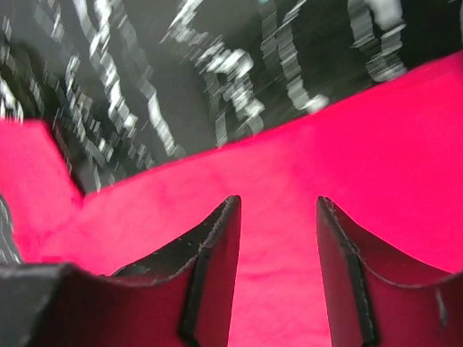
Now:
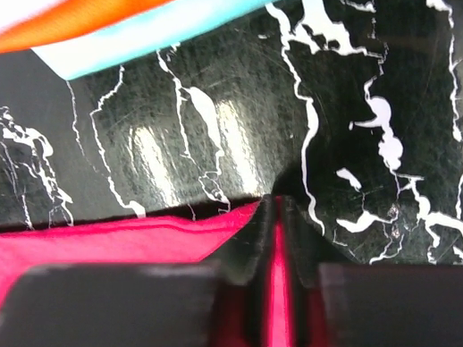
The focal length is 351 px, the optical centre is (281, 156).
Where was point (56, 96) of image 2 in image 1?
[262, 13]
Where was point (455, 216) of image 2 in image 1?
out of view
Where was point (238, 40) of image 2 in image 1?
out of view
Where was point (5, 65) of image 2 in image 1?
out of view
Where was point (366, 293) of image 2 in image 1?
on the gripper
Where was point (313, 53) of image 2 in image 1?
out of view
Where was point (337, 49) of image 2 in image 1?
out of view
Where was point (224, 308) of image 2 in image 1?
on the gripper
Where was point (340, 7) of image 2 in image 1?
out of view
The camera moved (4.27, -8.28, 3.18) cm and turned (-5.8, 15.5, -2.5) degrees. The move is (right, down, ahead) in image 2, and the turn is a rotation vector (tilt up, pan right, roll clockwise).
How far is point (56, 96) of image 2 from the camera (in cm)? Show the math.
Match in image 1: (262, 13)
Lens distortion: small
With the camera's turn undone = (262, 13) rotated by (5.8, -15.5, 2.5) degrees = (167, -42)
Parallax in y = -42 - 96 = -138 px
Pixels from centre = -42 - 156 = -198 px
Depth = (focal length × move down - pixels from centre × move ahead) / parallax = (351 × (-8.28) - (-198) × 3.18) / (-138) = (-2906.28 - (-629.64)) / (-138) = -2276.64 / (-138) = 16.5 cm
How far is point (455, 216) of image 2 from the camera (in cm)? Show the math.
Match in image 1: out of view, so can't triangulate
Depth ≈ 13.4 cm
